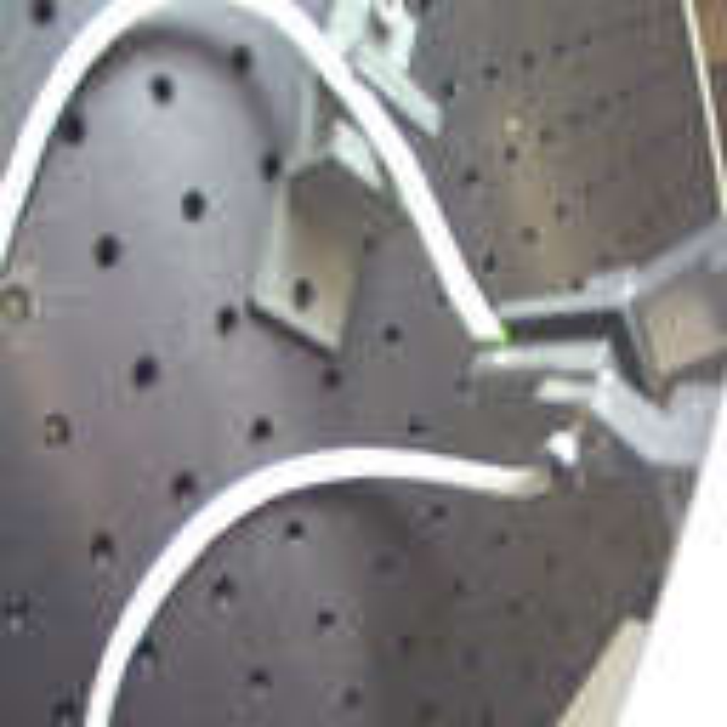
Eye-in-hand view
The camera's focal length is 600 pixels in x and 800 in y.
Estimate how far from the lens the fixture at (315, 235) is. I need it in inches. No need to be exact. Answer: 7 in
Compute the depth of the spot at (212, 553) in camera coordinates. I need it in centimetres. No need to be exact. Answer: 16 cm
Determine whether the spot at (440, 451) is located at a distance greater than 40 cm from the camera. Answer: No
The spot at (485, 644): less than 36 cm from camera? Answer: Yes
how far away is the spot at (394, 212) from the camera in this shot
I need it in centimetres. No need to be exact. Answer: 16 cm
